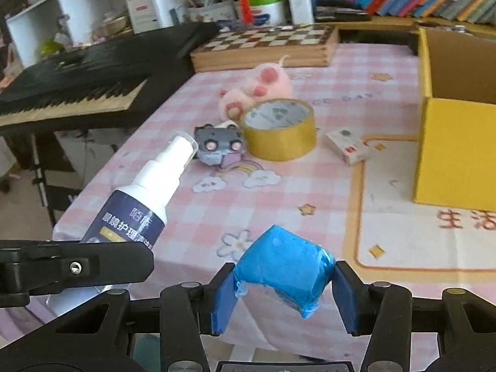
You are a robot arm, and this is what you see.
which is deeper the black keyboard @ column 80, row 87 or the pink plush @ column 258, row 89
black keyboard

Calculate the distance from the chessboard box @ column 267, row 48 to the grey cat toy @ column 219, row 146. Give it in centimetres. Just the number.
31.0

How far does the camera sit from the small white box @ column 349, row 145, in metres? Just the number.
0.380

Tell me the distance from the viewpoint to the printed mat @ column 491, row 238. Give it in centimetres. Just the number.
27.3

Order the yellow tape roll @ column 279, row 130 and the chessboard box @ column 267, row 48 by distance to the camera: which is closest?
yellow tape roll

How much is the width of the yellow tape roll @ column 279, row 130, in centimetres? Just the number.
8.6

